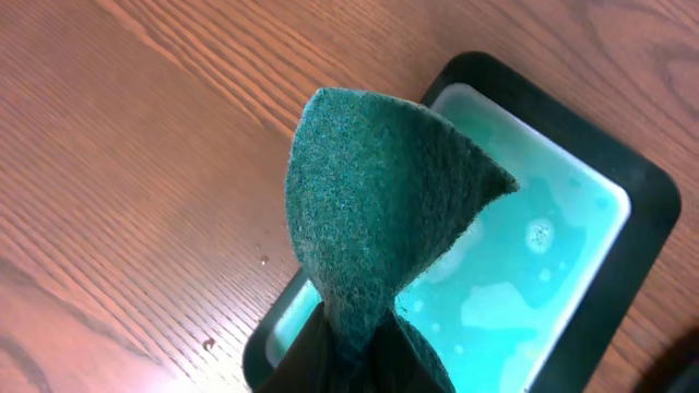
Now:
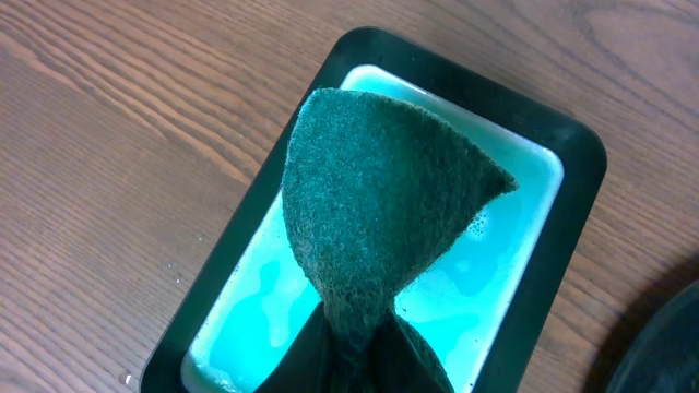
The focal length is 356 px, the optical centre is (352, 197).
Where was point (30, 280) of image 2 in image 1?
[126, 243]
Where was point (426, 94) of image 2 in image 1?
[508, 116]
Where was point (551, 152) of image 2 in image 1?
[621, 188]
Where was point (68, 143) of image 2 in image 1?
[169, 118]
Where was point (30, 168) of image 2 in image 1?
[132, 138]
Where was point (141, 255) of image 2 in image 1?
[231, 235]
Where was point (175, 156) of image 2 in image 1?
[270, 145]
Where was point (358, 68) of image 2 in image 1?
[452, 85]
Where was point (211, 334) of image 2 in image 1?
[293, 316]
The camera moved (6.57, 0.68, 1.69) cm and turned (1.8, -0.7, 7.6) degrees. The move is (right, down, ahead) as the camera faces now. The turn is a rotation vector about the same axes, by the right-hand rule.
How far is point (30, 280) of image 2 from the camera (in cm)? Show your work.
Match in image 1: (126, 243)
Lens distortion: small
With the camera's turn undone = (126, 243) rotated by (-1.8, 0.7, -7.6) degrees = (140, 283)
Parallax in x = 140 - 30 = 110 px
Pixels from centre = 140 - 352 = -212 px
Depth = (focal length * move right - pixels from centre * move ahead) / parallax = (356 * 6.57 - (-212) * 1.69) / 110 = (2338.92 - (-358.28)) / 110 = 2697.2 / 110 = 24.5 cm
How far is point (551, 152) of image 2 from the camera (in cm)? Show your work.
Match in image 1: (621, 188)
Lens distortion: small
With the camera's turn undone = (621, 188) rotated by (-1.8, 0.7, -7.6) degrees = (625, 163)
Parallax in x = 625 - 551 = 74 px
Pixels from centre = 625 - 352 = 273 px
Depth = (focal length * move right - pixels from centre * move ahead) / parallax = (356 * 6.57 - 273 * 1.69) / 74 = (2338.92 - 461.37) / 74 = 1877.55 / 74 = 25.4 cm
